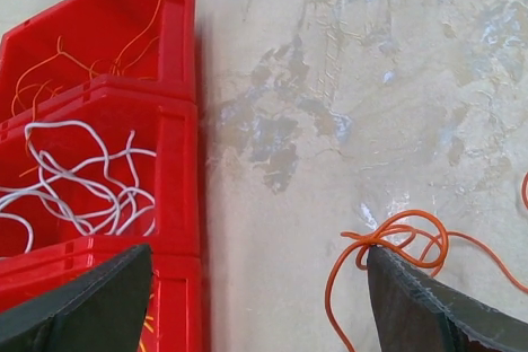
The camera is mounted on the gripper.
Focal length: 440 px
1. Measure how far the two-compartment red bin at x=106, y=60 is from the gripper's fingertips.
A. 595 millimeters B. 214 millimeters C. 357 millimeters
C
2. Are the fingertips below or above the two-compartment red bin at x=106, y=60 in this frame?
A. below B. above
A
